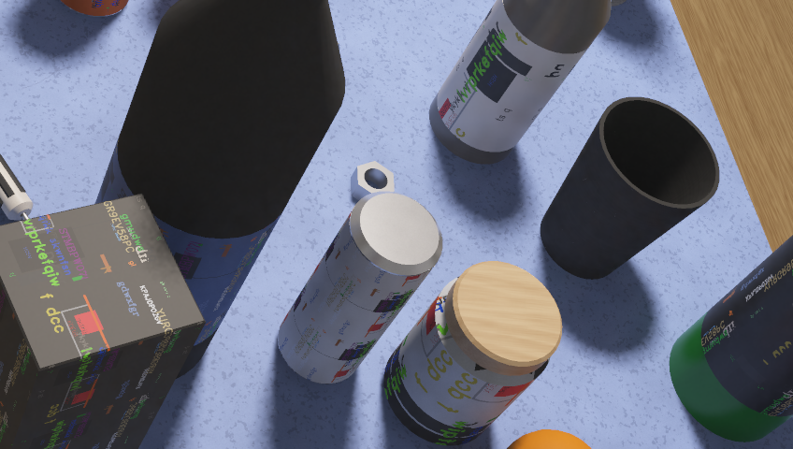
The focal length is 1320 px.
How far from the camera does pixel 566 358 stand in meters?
0.864

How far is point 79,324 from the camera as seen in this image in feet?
1.735

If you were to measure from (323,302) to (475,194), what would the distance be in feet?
0.728

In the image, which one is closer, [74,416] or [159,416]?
[74,416]

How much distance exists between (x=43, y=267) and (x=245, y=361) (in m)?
0.249

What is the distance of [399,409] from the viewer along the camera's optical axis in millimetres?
778

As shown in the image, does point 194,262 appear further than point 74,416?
Yes

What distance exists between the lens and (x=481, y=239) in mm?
894

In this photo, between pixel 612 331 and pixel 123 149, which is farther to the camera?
pixel 612 331

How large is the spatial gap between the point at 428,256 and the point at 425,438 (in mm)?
141

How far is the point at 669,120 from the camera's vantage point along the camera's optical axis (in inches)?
34.50

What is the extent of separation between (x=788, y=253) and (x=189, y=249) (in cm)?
37.5

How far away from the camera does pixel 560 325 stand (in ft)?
2.422

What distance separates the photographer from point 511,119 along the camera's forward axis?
89.3 cm

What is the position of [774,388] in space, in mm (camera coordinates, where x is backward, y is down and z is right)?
(-825, 103, 237)

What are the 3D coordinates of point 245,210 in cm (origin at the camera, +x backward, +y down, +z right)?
(-60.6, -0.7, -7.0)

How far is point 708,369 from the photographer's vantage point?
33.64 inches
